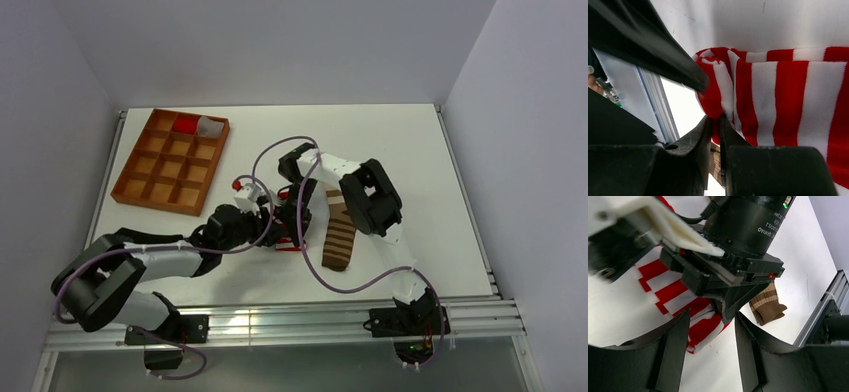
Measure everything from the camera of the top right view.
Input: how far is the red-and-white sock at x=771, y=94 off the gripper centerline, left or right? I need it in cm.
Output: Right by 3.7 cm.
